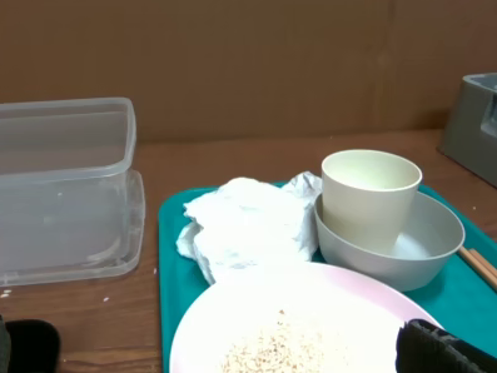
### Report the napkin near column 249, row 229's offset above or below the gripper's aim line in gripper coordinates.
117 mm down

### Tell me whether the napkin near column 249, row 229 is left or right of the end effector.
Right

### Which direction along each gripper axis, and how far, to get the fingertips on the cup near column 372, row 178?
146 mm right, 74 mm down, 254 mm forward

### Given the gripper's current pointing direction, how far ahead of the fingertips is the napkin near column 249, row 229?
About 237 mm

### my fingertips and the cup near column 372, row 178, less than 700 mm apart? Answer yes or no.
Yes

